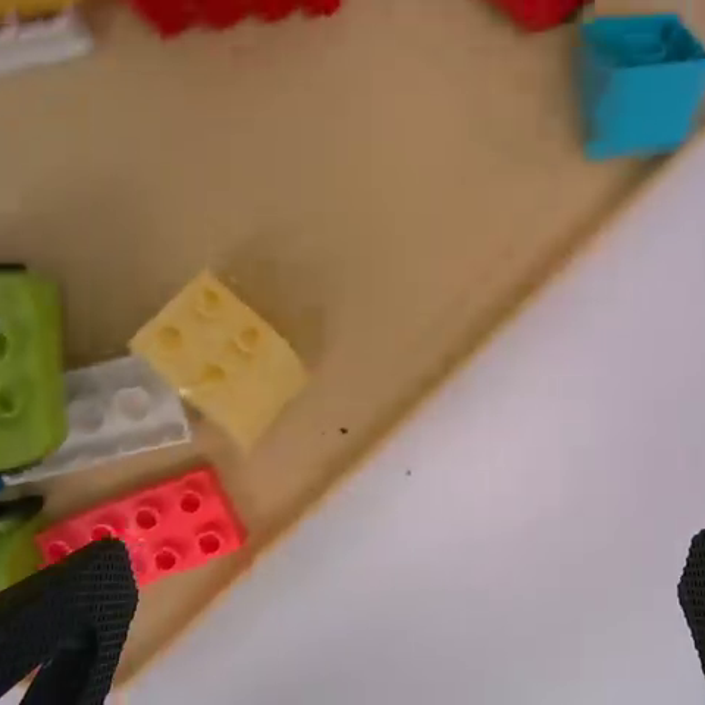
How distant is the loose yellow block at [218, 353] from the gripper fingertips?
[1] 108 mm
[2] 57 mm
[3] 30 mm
[1] 108 mm
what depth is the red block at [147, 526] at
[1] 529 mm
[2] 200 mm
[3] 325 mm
[2] 200 mm
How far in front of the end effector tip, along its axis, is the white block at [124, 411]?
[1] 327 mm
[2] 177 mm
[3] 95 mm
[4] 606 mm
[3] 95 mm
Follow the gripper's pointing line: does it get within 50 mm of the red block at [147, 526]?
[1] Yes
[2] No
[2] No
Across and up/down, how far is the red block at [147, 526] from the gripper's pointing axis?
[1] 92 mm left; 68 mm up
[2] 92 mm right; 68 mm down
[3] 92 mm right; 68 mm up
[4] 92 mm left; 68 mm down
[4] 92 mm left; 68 mm down
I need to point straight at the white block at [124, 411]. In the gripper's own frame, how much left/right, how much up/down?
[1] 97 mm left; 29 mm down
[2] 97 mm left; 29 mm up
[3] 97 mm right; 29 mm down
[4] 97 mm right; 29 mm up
[1] 97 mm left; 29 mm down
